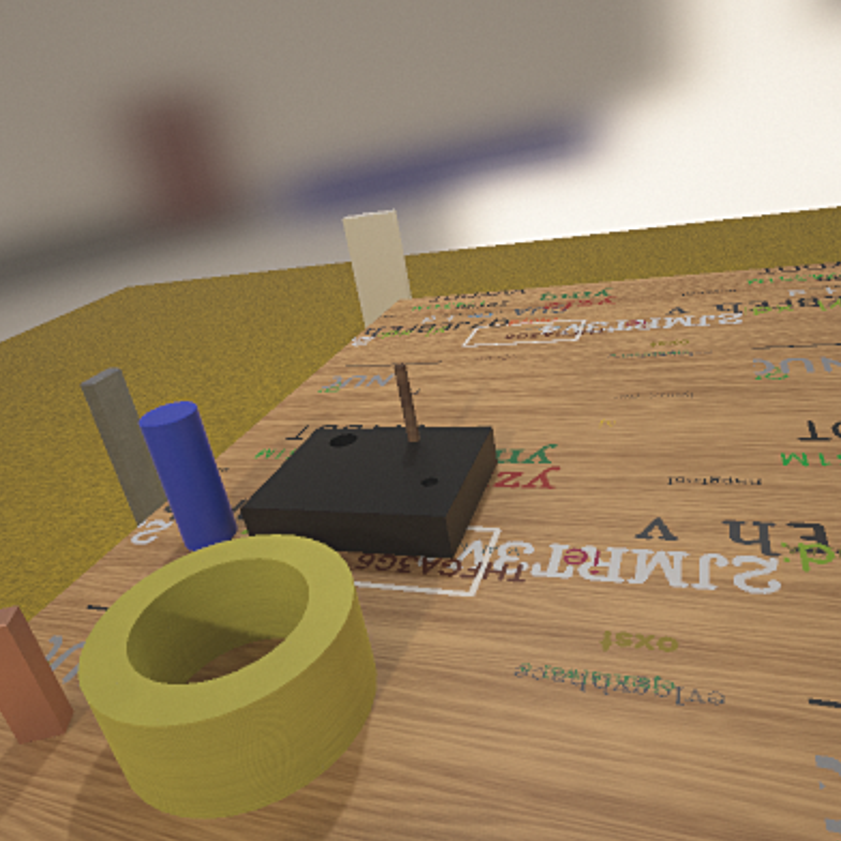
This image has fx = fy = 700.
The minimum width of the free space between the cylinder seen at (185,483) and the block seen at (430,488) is 0.018 metres.
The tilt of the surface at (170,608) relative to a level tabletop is 90 deg.
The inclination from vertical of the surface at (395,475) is 90 deg.
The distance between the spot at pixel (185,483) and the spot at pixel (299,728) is 0.193 metres.
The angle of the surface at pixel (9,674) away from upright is 0 deg.
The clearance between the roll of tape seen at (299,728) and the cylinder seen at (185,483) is 0.080 metres.
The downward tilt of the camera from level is 24 deg.
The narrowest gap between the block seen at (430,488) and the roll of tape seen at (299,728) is 0.052 metres.
